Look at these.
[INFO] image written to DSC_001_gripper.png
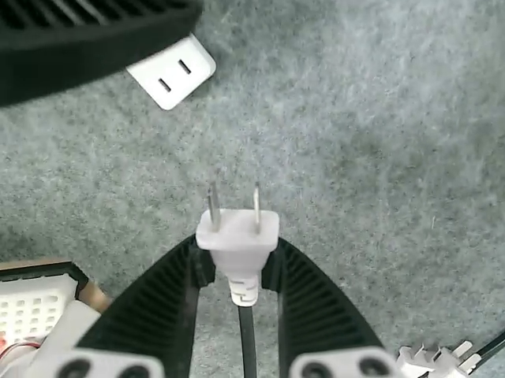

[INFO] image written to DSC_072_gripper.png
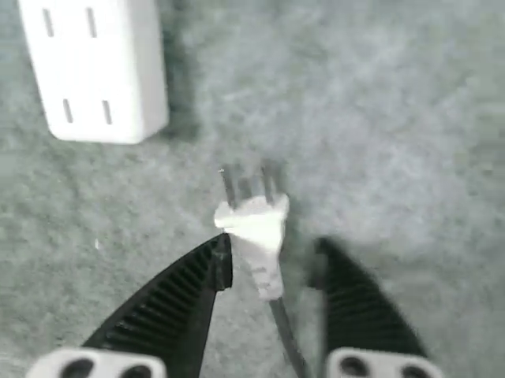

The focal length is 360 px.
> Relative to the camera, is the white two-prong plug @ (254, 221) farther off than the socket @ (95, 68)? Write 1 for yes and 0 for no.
1
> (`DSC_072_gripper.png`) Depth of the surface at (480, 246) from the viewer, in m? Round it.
roughly 0.13 meters
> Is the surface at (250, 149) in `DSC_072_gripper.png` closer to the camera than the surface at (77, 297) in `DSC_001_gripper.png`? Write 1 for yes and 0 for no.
1
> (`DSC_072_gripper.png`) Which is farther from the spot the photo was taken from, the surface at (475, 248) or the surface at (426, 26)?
the surface at (475, 248)
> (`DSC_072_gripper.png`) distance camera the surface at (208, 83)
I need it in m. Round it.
roughly 0.11 meters
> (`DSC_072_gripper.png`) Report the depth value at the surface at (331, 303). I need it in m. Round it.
roughly 0.10 meters
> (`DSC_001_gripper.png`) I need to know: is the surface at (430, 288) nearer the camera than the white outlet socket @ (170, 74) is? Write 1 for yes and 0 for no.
0
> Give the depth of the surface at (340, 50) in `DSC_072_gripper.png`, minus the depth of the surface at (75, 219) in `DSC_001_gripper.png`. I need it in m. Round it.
-0.11 meters
